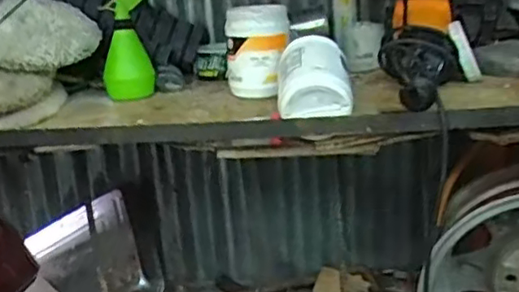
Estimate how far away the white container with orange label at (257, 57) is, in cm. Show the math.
Edge pixels: (257, 4), (257, 99)
Real size ≈ 14.6 cm
Size in pixels = 99 - 4 = 95 px
Focal length ≈ 650 px
Depth = focal length × real size / size in pixels = 650 × 14.6 / 95 = 99.9 cm
